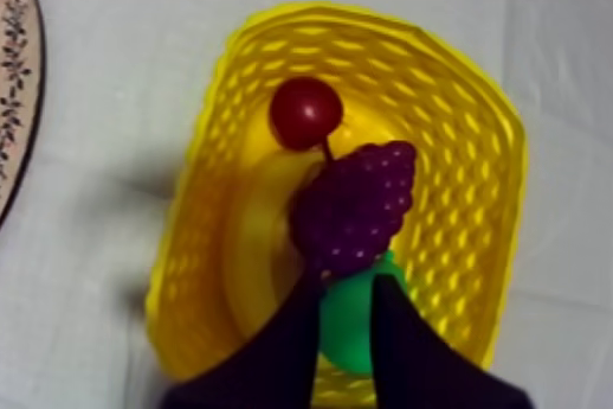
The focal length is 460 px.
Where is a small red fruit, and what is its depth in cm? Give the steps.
Position in the image: (305, 112)
Edges: (295, 151), (315, 78)
Size in pixels = sqrt((315 - 295)^2 + (151 - 78)^2) = 76 px
Physical size ≈ 4.8 cm
Distance from the camera = focal length * physical size / size in pixels = 460 * 4.8 / 76 = 29.1 cm
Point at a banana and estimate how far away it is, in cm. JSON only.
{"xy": [256, 248], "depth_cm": 28.6}
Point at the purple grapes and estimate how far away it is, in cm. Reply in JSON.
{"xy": [355, 206], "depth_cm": 26.9}
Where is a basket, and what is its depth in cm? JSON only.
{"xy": [475, 117], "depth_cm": 27.8}
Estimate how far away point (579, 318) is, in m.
0.38
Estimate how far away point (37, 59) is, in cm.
24.1
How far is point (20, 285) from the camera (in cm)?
23.4
